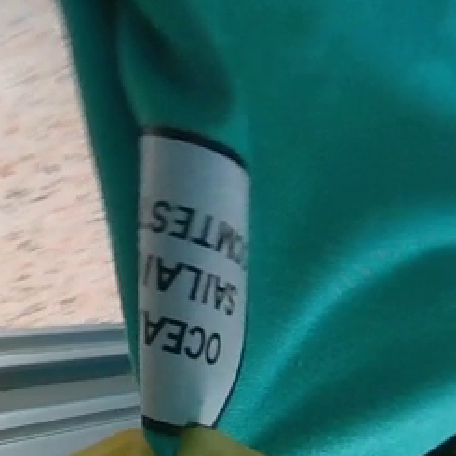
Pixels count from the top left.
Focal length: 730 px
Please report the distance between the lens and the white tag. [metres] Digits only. 0.093
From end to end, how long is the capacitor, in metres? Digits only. not found
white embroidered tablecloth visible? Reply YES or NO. NO
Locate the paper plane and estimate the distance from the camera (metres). not in this picture
